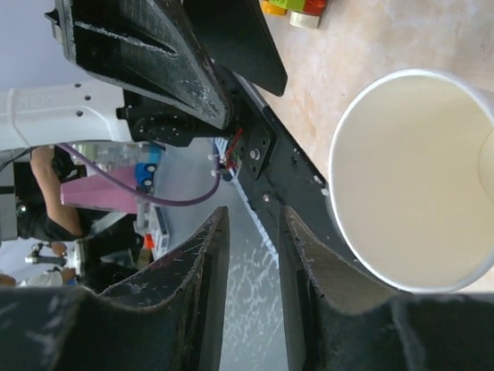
Does the TCP fall short of the white paper cup after 80 millimeters along its heading? Reply YES or NO.
NO.
Compared with the jaws, is the white paper cup on the left or the right?
right
